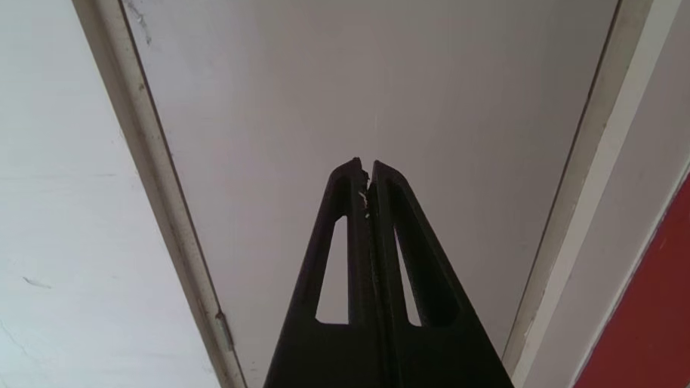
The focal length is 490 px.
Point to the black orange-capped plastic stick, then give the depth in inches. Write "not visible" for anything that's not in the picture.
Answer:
not visible
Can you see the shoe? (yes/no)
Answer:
no
